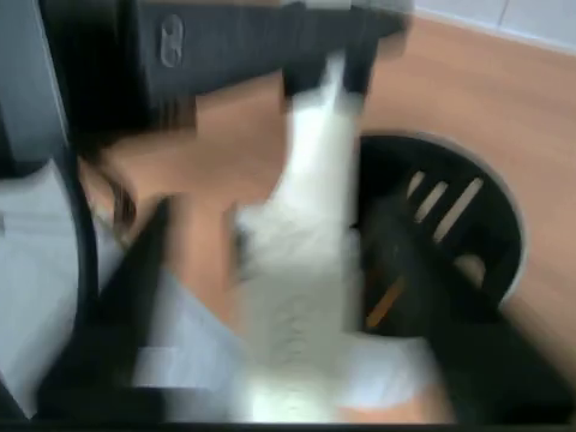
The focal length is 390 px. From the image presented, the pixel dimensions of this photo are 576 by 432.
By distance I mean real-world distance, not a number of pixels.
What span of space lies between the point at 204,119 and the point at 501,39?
1.590 ft

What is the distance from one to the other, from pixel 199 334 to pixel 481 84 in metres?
0.536

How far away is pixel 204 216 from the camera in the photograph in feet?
1.734

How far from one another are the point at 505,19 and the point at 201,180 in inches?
20.00

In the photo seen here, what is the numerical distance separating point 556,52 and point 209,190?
0.536 meters

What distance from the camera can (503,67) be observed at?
0.624 m

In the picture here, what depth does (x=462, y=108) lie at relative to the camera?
58.3cm

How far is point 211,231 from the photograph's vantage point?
1.679 ft

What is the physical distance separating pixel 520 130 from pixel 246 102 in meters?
0.402

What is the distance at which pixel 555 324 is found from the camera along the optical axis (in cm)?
39.5

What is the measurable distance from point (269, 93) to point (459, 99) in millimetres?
293

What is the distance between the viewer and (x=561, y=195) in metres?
0.476

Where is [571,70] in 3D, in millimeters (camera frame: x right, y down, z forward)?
(401, -207, 593)

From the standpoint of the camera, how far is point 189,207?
1.775ft

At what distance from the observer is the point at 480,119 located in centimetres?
56.5

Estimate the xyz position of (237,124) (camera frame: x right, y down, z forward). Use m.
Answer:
(-0.084, -0.150, 0.633)

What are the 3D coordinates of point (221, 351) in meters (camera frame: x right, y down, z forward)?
(-0.073, 0.146, 0.419)

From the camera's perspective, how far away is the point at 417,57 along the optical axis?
2.206ft
